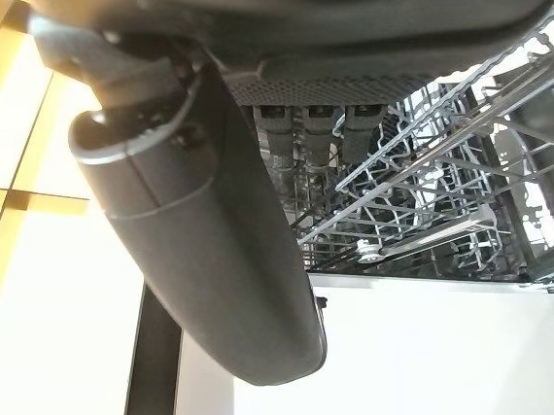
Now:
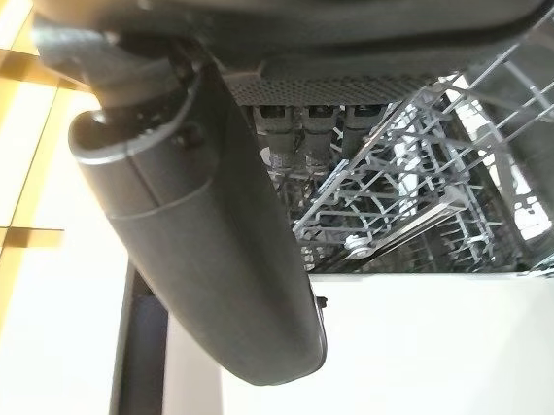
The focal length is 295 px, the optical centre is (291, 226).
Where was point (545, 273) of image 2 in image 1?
[547, 286]
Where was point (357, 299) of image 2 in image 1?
[364, 303]
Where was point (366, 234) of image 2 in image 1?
[377, 240]
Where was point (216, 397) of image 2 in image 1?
[226, 395]
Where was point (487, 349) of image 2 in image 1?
[484, 358]
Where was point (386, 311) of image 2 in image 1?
[391, 316]
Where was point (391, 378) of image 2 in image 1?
[392, 383]
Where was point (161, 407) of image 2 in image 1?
[173, 403]
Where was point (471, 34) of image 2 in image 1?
on the gripper
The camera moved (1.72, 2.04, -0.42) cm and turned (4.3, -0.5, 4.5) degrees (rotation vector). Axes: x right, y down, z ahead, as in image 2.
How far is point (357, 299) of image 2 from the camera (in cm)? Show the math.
In image 1: (364, 303)
Lens distortion: small
Without the rotation = (364, 303) rotated by (-4.3, 0.5, -4.5) degrees = (375, 321)
Disparity in y = 321 − 299 = 22 px
Pixels from centre = 321 − 226 = 95 px
Depth = (focal length × move down − pixels from centre × move ahead) / disparity = (295 × 2.04 − 95 × (-0.42)) / 22 = (601.8 − (-39.9)) / 22 = 641.7 / 22 = 29.2 cm
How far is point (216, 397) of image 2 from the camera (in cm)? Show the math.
In image 1: (226, 395)
Lens distortion: small
Without the rotation = (226, 395) rotated by (-4.3, 0.5, -4.5) degrees = (241, 430)
Disparity in y = 430 − 397 = 33 px
Pixels from centre = 430 − 226 = 204 px
Depth = (focal length × move down − pixels from centre × move ahead) / disparity = (295 × 2.04 − 204 × (-0.42)) / 33 = (601.8 − (-85.68)) / 33 = 687.48 / 33 = 20.8 cm
